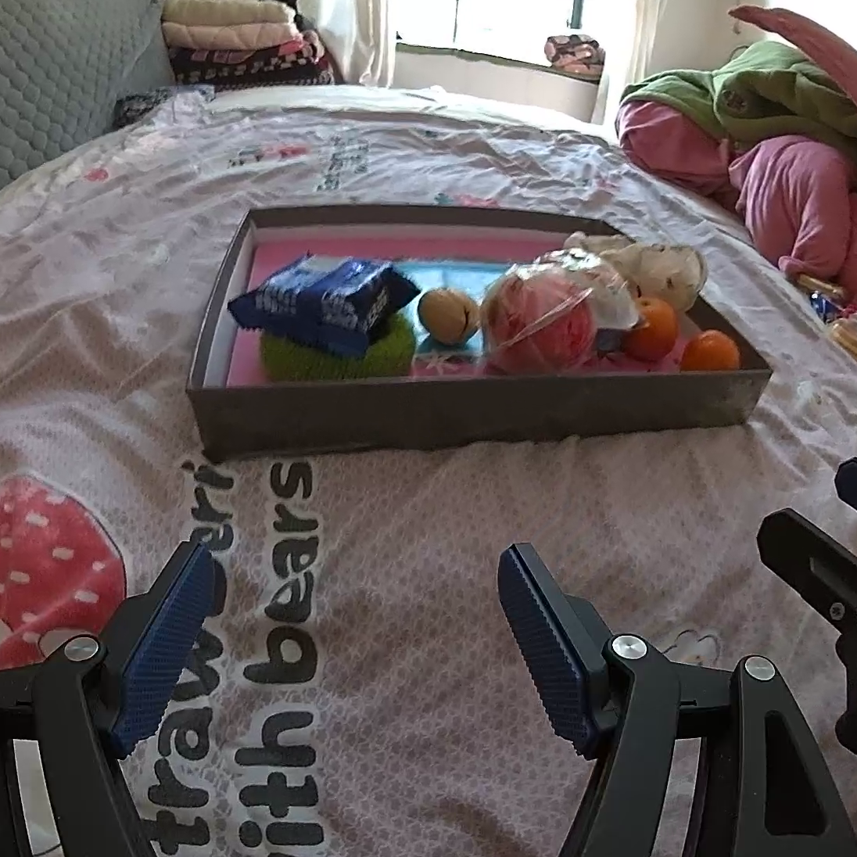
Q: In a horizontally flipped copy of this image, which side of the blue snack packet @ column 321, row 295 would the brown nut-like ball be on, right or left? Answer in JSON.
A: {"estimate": "left"}
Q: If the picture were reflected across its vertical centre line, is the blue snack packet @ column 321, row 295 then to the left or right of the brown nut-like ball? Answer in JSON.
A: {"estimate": "right"}
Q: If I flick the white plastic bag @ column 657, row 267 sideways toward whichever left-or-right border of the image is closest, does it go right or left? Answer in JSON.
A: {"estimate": "right"}
